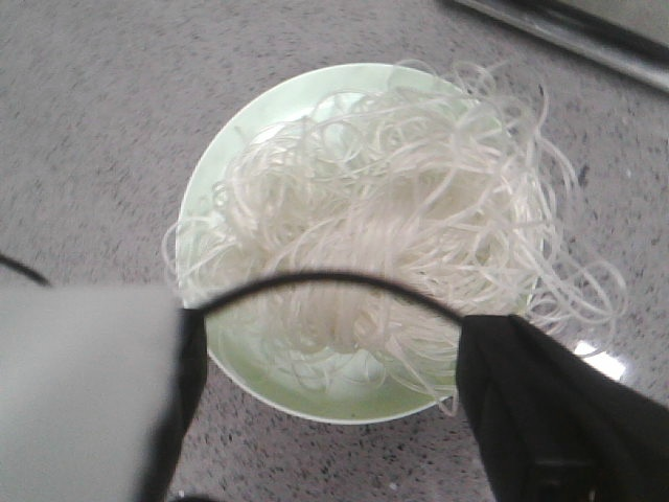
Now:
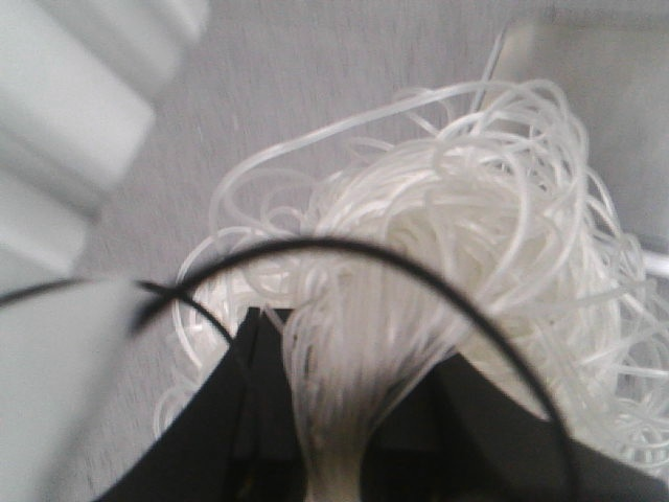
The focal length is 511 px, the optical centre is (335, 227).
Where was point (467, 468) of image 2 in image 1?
on the gripper
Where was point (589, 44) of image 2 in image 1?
out of view
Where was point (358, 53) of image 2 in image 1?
out of view
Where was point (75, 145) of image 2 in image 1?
out of view
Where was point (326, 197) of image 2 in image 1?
moved
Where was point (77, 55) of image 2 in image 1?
out of view
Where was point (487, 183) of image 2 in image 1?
moved
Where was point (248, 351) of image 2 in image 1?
on the gripper
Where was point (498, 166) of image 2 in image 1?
moved
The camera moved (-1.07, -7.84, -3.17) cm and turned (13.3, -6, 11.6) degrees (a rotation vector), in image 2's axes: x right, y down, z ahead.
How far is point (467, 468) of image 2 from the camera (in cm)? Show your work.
Same point in image 1: it moves with the camera, so can't triangulate
Depth by eye ≈ 7.1 cm
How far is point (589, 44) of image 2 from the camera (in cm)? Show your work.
Same point in image 1: out of view, so can't triangulate
Depth by eye ≈ 37.9 cm
